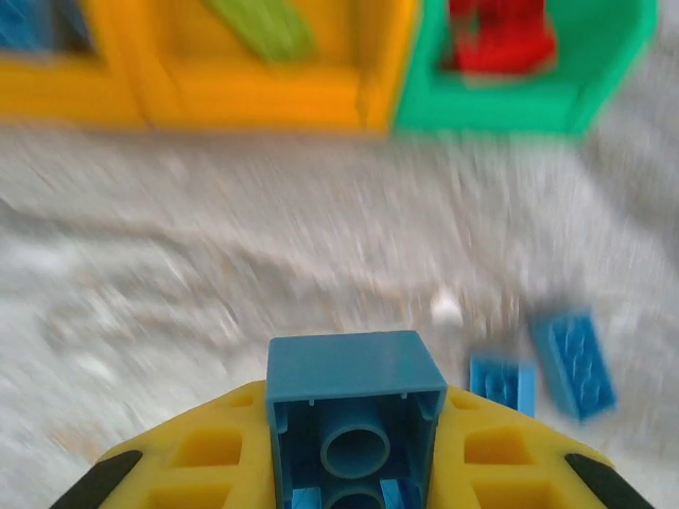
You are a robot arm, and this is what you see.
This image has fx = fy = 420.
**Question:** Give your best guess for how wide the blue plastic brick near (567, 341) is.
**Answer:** 0.04 m, roughly.

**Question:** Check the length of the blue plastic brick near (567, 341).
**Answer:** Roughly 0.07 m.

